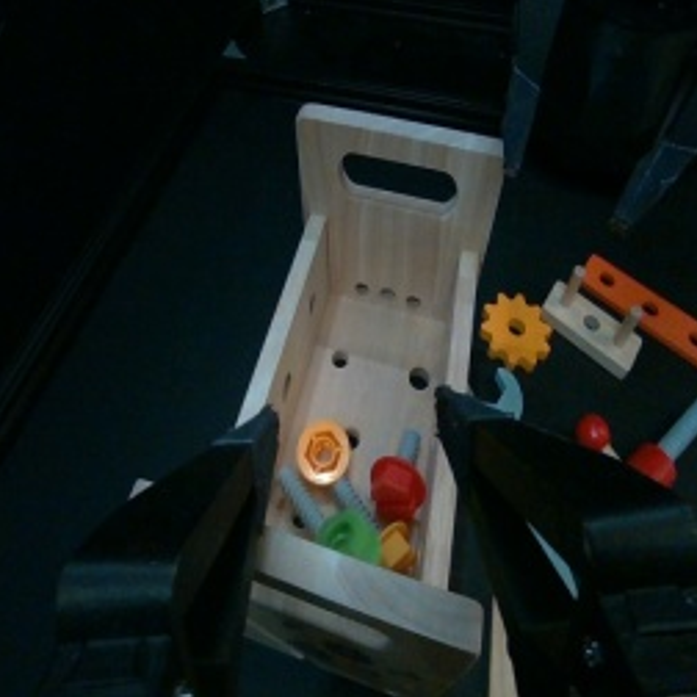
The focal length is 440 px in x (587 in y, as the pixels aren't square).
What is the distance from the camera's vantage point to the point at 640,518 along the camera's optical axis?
0.238ft

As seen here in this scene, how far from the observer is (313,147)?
0.909 feet

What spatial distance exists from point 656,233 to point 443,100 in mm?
242

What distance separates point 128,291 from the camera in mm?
385

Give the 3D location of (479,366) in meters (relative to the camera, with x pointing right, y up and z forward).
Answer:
(0.106, -0.011, 0.349)

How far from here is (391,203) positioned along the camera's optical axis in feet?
0.971

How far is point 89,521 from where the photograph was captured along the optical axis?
0.974 ft

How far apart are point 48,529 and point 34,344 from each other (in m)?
0.112

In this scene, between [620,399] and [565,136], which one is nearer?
[620,399]

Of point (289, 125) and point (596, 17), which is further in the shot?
point (289, 125)

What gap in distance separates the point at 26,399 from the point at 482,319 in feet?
1.198

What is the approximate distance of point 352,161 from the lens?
0.468 m

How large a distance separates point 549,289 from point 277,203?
263 millimetres

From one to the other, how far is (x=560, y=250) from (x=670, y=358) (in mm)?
113

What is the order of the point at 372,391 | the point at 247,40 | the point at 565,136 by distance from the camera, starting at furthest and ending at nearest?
the point at 247,40
the point at 565,136
the point at 372,391

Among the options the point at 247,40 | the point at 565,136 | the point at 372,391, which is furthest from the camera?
the point at 247,40

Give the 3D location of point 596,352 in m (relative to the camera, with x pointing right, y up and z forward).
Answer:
(0.200, -0.003, 0.347)

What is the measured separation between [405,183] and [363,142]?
194mm

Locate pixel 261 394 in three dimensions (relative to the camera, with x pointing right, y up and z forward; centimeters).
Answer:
(-4.9, -1.9, 24.4)

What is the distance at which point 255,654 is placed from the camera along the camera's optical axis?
10.23 inches

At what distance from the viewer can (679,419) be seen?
1.068ft

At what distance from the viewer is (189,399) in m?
0.338
